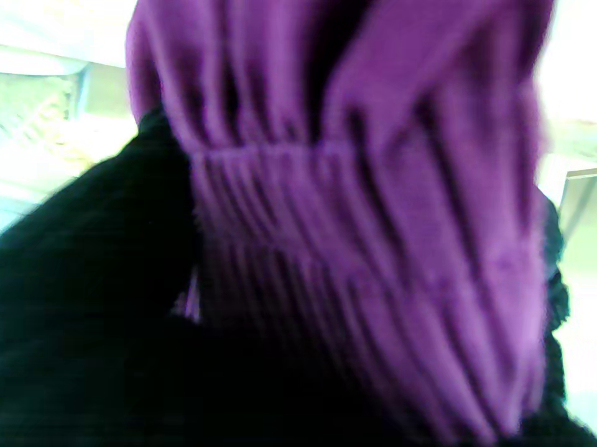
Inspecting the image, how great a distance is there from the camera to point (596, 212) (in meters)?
0.412

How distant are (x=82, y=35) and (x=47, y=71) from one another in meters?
0.217

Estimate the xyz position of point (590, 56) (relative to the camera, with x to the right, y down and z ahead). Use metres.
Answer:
(0.179, -0.102, 0.190)

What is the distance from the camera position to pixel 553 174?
0.396 metres

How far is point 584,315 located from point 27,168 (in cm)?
87.5

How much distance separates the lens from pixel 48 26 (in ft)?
1.192

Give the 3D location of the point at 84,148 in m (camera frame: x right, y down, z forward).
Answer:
(-0.360, -0.128, 0.600)

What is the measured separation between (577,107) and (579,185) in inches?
9.02

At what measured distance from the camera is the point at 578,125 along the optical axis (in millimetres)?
271

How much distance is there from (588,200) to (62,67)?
73.0cm

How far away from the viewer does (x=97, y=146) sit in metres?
0.598

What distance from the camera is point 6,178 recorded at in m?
0.584

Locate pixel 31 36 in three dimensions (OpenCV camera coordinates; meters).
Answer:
(-0.303, -0.213, 0.403)

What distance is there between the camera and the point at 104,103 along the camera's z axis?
0.589 meters

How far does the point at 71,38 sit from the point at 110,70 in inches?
2.85

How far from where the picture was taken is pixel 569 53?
19.3 centimetres

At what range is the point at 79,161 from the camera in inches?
23.76
